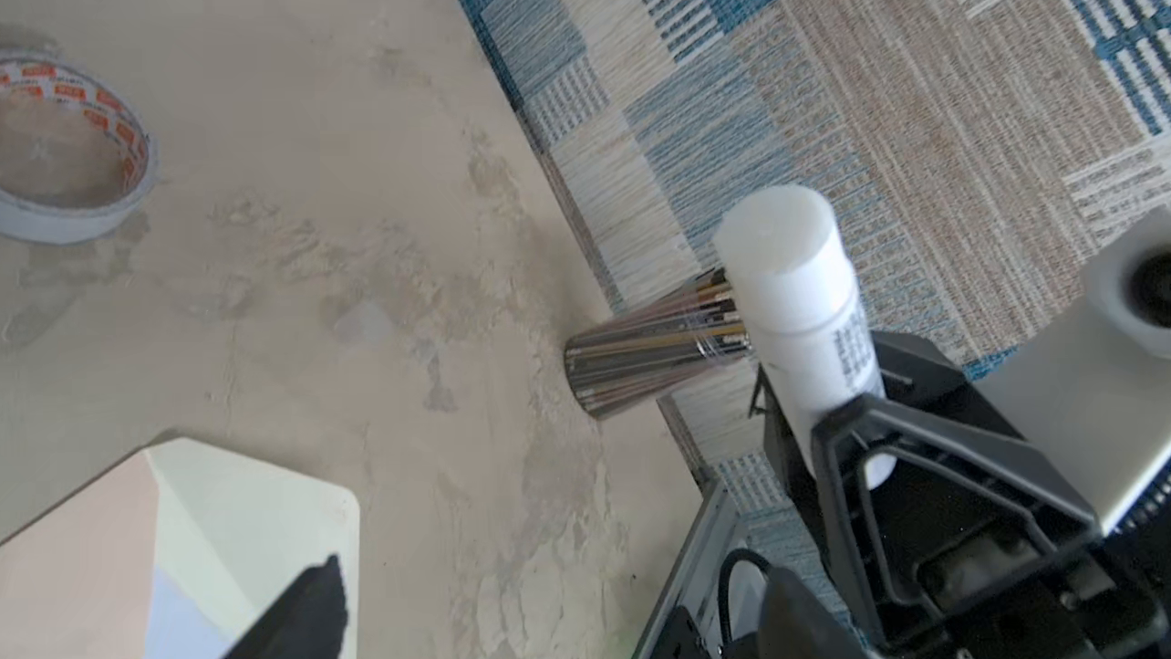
Q: I'd like to know the width of the white glue stick @ <798, 299>. Report lengths in cm.
A: 2.4
Q: distance camera the tape roll @ <34, 149>
Report lengths in cm.
A: 31.4
Q: Depth of the white letter @ <182, 632> from the viewer? Report lengths in cm.
A: 27.5
Q: Which is the more distant of the peach envelope @ <11, 632> and the white glue stick @ <798, 299>?
A: peach envelope
